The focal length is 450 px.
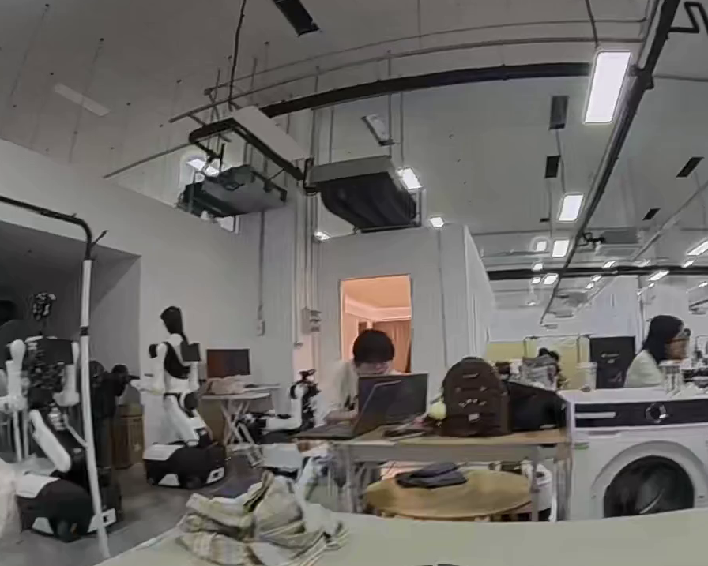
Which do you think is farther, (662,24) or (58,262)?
(58,262)

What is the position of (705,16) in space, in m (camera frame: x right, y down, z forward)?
(2.701, -2.427, 2.587)

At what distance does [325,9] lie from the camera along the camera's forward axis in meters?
5.071

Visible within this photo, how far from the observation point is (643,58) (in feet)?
11.062

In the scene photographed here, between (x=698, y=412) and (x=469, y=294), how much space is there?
5.547 metres

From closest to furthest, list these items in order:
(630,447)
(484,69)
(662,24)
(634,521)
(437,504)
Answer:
(634,521) → (630,447) → (437,504) → (662,24) → (484,69)

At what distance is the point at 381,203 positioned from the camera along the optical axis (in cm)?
611.0

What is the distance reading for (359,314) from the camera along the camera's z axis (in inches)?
279.71

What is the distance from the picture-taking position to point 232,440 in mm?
4601

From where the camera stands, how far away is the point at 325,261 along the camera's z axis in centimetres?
709.3

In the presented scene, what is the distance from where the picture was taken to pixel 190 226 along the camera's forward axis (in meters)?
5.813

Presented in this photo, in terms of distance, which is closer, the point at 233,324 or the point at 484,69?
the point at 484,69

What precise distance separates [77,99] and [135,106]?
97.9 centimetres

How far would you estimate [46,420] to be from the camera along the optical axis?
241.7 cm

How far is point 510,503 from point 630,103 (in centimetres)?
429.2

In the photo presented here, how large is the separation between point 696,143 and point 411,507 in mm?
8716

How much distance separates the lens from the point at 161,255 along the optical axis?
526.7 centimetres

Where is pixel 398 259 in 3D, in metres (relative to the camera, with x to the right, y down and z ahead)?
(0.665, -0.365, 6.815)

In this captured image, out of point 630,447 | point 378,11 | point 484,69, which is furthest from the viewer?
point 378,11

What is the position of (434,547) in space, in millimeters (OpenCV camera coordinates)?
(168, 585, 867)

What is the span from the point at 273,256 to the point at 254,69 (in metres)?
2.824

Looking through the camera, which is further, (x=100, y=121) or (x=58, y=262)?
(x=100, y=121)

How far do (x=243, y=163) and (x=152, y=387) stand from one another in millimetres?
3583
